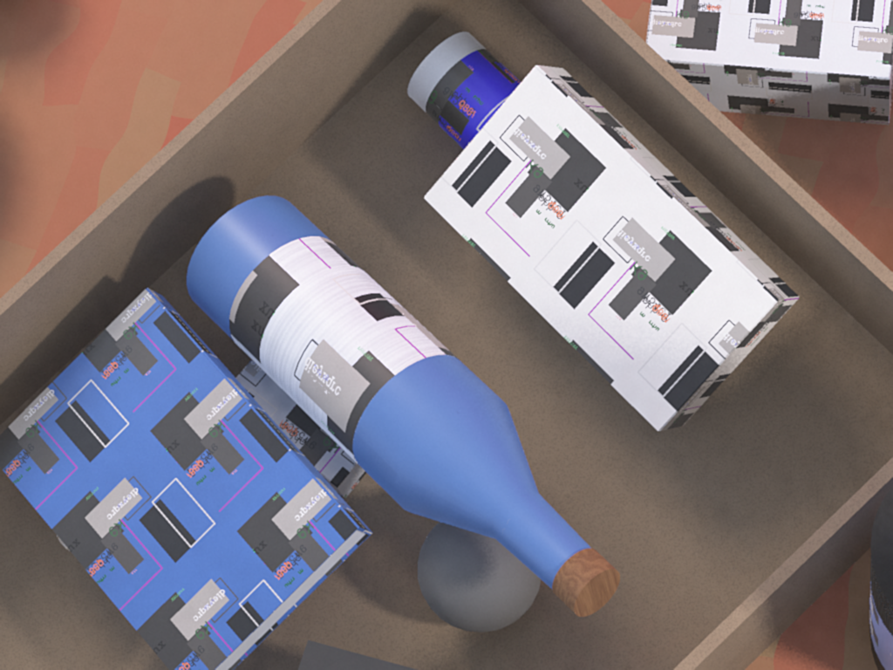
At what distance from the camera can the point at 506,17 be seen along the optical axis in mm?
1746

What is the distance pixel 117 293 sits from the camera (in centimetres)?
170.3

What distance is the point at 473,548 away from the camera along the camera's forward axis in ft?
5.232

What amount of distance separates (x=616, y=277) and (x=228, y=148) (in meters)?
0.230

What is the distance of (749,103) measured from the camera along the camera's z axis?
169.7 cm

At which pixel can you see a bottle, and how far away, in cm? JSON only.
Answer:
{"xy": [385, 389], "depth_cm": 155.2}

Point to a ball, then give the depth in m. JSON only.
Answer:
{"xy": [473, 579], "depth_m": 1.592}

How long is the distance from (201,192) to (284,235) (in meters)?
0.085

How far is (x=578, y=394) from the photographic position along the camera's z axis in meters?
1.679

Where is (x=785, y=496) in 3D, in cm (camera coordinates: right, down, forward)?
(18.4, 8.8, 164.8)

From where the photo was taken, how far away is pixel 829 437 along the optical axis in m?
1.653

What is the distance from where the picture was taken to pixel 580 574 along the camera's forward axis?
149.5 cm

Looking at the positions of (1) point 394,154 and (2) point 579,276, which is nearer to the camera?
(2) point 579,276

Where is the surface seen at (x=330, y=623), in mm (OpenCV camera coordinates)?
(-63, 158, 1662)

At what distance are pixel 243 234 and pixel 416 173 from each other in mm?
143

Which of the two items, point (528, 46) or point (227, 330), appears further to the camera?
point (528, 46)

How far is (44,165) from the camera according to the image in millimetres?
1762
